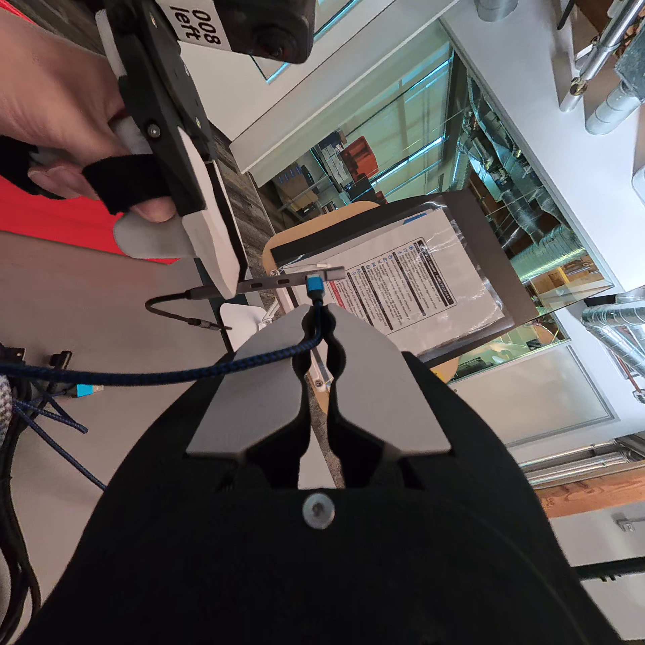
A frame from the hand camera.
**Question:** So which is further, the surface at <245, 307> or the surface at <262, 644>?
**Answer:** The surface at <245, 307>.

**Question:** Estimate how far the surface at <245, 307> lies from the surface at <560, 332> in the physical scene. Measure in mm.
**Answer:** 4202mm.

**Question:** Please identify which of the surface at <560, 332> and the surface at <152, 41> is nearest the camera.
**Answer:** The surface at <152, 41>.

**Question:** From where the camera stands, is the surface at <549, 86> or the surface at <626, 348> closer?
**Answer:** The surface at <549, 86>.

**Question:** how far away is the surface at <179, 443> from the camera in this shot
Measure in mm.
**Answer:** 66mm.

